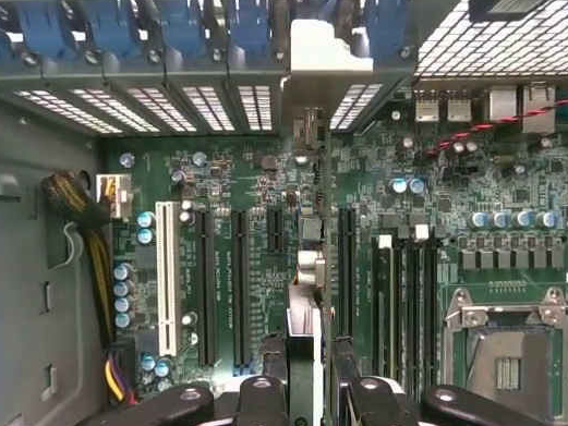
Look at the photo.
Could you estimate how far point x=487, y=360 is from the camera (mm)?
about 249 millimetres
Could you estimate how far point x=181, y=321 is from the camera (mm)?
about 245 millimetres
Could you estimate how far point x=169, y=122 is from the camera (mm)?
about 214 millimetres
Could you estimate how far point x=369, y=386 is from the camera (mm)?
about 107 millimetres
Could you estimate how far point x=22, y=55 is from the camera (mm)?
about 139 millimetres
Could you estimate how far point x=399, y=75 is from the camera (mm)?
about 146 millimetres
